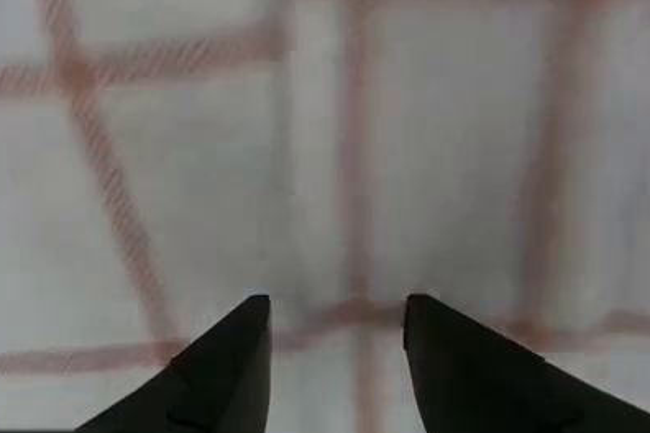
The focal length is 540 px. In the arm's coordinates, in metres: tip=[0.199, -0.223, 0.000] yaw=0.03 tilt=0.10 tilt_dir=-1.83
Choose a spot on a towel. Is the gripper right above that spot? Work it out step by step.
Towel: pixel (181, 146)
Spot straight below the gripper: (343, 310)
Error right in the picture ≈ -0.031 m
Error up in the picture ≈ 0.035 m
Picture right, in the arm's axes = (cos(yaw), sin(yaw)) = (cos(0.03), sin(0.03)) = (1.000, 0.030)
Picture up, in the arm's axes = (-sin(yaw), cos(yaw)) = (-0.030, 1.000)
Move = error right * picture right + error up * picture up = -0.031 * (1.000, 0.030) + 0.035 * (-0.030, 1.000) = (-0.032, 0.034) m
Target = tip + move = (0.199, -0.223) + (-0.032, 0.034) = (0.167, -0.189) m
Distance to move = sqrt((-0.032)^2 + 0.034^2) = 0.047 m
Lined up (within 0.02 m)? 0.047 >= 0.02, so no
